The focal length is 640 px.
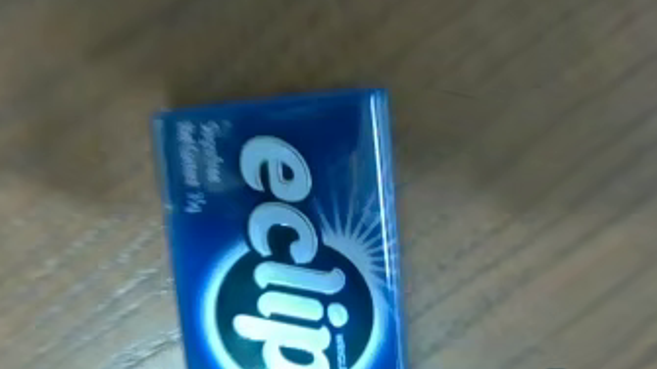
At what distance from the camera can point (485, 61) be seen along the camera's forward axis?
0.123 meters

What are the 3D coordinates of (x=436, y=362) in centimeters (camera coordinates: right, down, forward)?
(2.2, 3.7, 13.2)

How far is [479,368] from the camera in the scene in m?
0.133

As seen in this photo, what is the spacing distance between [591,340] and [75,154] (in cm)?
11.1

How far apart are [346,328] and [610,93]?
0.068 meters

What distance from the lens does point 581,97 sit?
12.5cm

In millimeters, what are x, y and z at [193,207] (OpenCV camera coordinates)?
(-22, 4, 103)

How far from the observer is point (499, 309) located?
13.2cm

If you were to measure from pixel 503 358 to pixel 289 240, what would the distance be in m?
0.058

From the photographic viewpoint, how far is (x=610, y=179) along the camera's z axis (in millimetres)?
128

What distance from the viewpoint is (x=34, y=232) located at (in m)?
0.125

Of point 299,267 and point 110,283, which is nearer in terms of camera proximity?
point 299,267

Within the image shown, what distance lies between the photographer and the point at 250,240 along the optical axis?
10.3 cm

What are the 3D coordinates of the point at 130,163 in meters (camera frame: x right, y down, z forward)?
(-0.039, -0.004, 0.123)

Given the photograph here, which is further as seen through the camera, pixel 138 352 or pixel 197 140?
pixel 138 352

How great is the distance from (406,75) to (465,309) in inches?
1.91

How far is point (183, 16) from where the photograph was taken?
11.9 cm

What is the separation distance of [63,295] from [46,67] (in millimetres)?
46

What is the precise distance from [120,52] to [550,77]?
8.2 cm

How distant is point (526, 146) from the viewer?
0.414ft

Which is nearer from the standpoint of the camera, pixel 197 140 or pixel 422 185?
pixel 197 140
